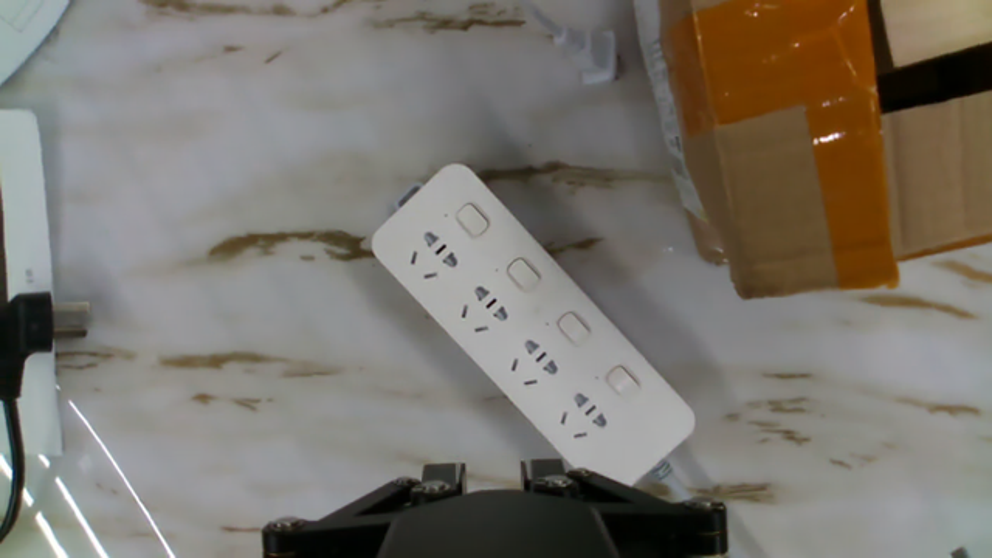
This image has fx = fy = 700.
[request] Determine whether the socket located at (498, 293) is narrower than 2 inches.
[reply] no
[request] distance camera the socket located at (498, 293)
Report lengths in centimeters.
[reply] 39.8 centimeters
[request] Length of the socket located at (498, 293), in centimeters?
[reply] 20.9 centimeters
